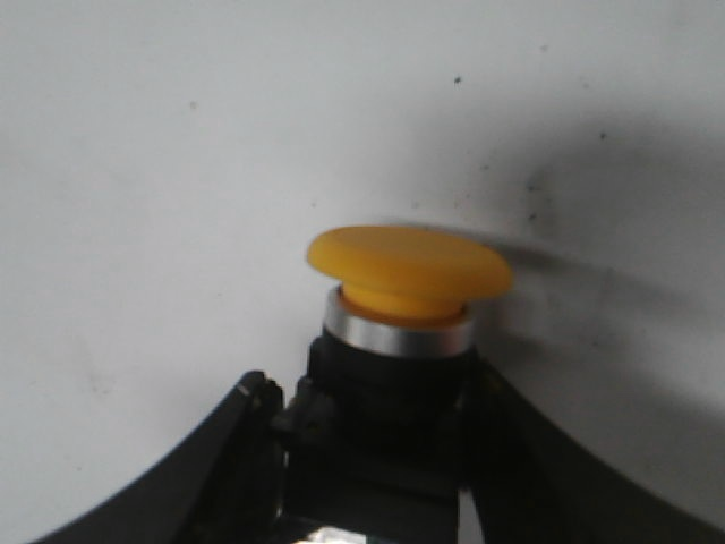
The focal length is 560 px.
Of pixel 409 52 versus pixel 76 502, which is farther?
pixel 76 502

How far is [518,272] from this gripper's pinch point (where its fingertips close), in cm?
4.8

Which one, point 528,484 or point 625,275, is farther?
point 625,275

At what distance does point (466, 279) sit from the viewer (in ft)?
0.315

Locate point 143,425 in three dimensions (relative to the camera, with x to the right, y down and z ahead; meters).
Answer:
(-0.063, 0.049, 0.165)

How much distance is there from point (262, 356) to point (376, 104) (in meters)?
0.073

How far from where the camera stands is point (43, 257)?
16.7 centimetres

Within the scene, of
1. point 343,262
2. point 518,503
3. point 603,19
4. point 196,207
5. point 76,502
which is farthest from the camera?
point 76,502

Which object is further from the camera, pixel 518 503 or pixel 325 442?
pixel 325 442

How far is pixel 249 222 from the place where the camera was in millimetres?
148

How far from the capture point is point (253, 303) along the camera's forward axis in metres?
0.151

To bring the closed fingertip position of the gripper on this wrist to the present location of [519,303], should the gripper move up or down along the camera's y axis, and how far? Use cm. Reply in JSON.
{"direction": "up", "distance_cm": 2.1}

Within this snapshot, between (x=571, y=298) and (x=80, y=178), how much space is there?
0.446 feet

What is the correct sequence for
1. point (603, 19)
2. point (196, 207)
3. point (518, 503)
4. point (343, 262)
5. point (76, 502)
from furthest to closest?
1. point (76, 502)
2. point (196, 207)
3. point (603, 19)
4. point (343, 262)
5. point (518, 503)

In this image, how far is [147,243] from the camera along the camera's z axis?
15.7 centimetres

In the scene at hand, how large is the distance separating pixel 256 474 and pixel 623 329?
0.091 metres

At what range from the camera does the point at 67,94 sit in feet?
0.520

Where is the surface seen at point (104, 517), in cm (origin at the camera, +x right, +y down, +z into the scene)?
(-3.0, 3.1, 6.7)

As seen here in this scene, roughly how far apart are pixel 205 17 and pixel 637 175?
112 mm

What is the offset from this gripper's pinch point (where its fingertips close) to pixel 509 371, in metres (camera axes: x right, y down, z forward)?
(0.033, -0.005, 0.019)

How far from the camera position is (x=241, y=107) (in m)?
0.145

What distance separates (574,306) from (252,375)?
0.075 m

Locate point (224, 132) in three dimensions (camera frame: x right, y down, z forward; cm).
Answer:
(-3.5, -3.3, 14.7)

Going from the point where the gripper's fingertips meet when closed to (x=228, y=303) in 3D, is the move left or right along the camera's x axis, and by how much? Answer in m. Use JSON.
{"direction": "left", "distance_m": 0.039}

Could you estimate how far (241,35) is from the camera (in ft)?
0.470

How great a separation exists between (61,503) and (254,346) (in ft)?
0.285

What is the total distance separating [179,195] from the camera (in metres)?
0.153
